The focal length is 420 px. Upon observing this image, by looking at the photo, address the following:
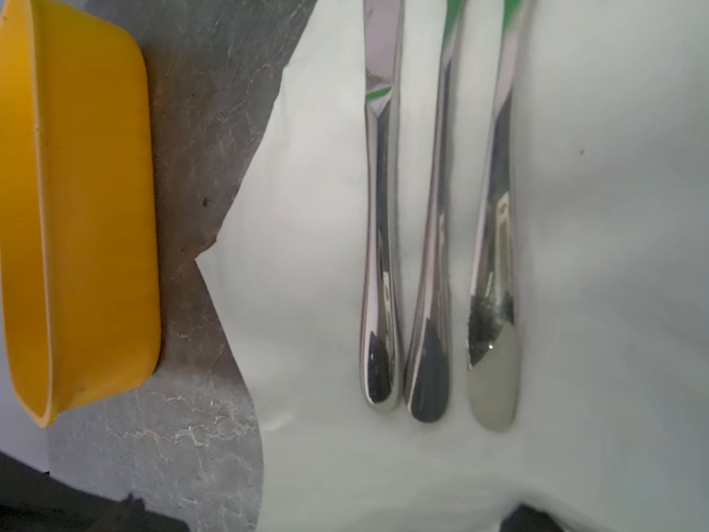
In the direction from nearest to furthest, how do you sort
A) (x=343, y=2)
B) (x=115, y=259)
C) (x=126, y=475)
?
(x=343, y=2)
(x=115, y=259)
(x=126, y=475)

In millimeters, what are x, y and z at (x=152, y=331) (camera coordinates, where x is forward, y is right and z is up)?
(251, -124, -38)

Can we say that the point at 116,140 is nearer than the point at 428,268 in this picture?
No

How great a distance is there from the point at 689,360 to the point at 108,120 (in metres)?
0.266

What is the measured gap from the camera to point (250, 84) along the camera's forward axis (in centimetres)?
19.4

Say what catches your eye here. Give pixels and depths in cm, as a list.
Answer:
- yellow tub (79, 209): 21.4 cm
- napkin (695, 242): 9.0 cm

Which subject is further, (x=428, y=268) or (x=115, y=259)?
(x=115, y=259)

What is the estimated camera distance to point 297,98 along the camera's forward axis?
0.545 ft

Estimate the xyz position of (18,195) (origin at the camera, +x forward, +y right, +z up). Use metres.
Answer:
(0.313, -0.262, 0.051)

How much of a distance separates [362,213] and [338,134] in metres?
0.029

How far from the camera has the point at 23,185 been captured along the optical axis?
0.315 meters

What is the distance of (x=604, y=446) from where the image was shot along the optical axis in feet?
0.334

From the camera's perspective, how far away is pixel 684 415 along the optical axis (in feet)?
0.302

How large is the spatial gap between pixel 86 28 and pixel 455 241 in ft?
0.776

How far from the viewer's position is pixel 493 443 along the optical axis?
11.9cm

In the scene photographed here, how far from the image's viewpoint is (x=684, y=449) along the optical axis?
9.2 cm

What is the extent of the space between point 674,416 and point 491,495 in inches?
1.93

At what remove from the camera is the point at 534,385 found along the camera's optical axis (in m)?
0.112
